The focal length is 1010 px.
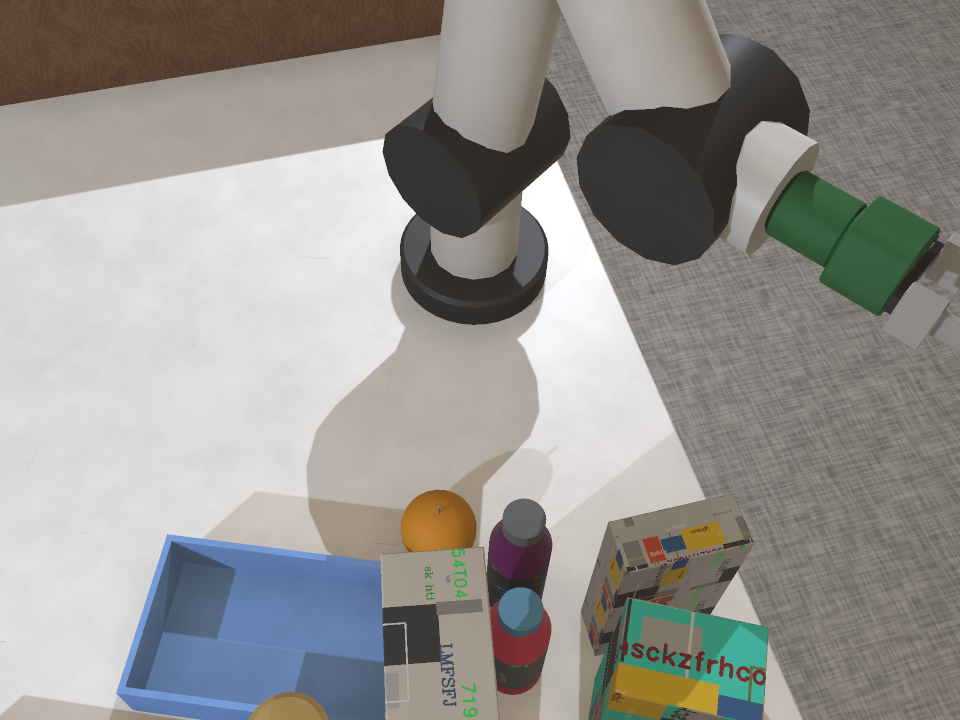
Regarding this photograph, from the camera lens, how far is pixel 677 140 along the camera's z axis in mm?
609

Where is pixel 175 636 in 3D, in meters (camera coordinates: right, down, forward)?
(-0.234, 0.213, 0.774)

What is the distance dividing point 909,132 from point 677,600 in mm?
1561

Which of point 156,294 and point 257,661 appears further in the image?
point 156,294

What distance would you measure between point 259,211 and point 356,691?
49.6cm

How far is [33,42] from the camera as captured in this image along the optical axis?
41.04 inches

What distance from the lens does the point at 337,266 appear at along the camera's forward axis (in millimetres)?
982

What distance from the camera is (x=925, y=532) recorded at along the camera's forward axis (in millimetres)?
1495

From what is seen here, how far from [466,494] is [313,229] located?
0.329 m

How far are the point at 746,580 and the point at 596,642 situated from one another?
75.4 cm

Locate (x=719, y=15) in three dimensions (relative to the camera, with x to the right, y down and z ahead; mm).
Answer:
(511, -734, 2147)

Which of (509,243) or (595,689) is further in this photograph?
(509,243)

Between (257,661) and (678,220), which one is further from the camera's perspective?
(257,661)

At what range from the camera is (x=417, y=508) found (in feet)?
2.575

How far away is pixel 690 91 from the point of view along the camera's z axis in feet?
2.040

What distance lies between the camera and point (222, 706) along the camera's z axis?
70.4cm

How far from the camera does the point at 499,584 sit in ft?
2.432
